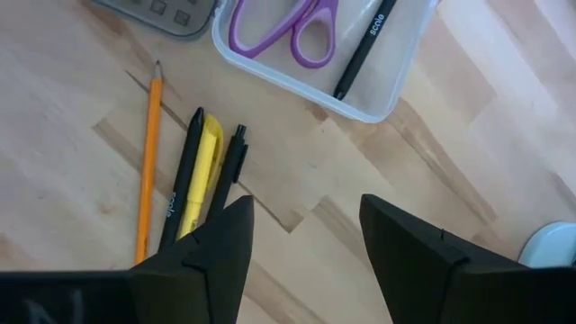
Project the centers of the yellow pen at (202, 181) and the black pen at (364, 49) onto the image's horizontal axis. Which end of the resulting interval, left or right, comes from the black pen at (364, 49)?
=> Right.
Cropping slivers off the image's upper edge, which object is lost sooner, the black pen at (364, 49) or the yellow pen at (202, 181)?
=> The black pen.
From the camera's view, which side of the gripper is the black pen at (364, 49) not on, right or left?
=> Left.
